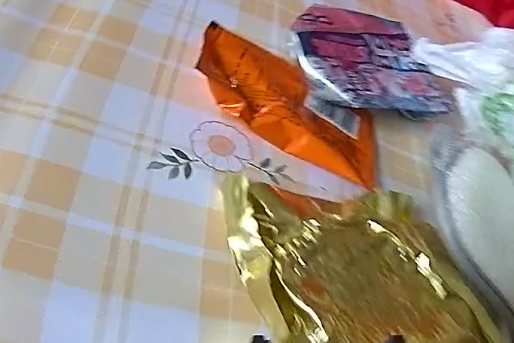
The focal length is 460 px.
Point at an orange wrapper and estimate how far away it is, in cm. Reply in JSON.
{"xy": [284, 112], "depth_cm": 22.7}
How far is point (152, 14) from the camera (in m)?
0.231
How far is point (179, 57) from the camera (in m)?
0.225
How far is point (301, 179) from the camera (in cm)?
22.9
